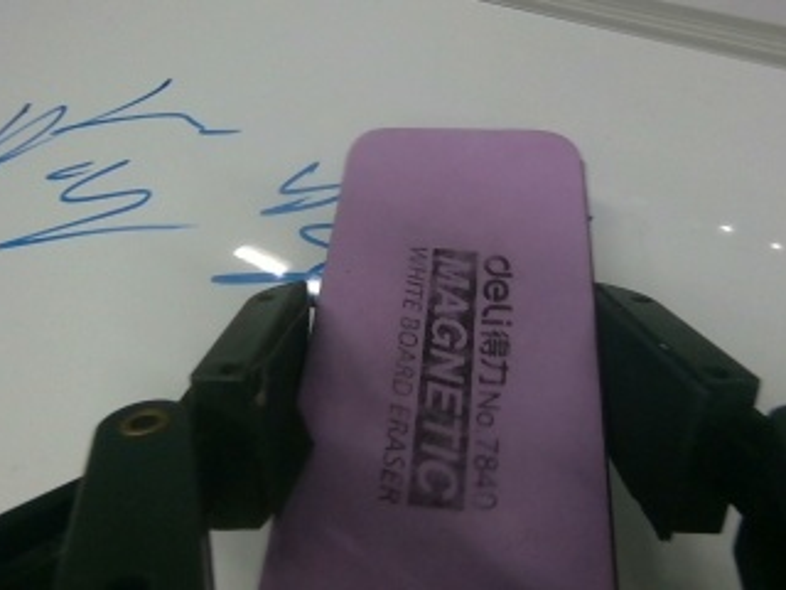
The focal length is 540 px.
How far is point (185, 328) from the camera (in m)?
0.131
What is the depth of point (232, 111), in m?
0.166
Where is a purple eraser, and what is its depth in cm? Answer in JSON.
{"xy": [448, 497], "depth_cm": 7.4}
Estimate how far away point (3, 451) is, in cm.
12.0
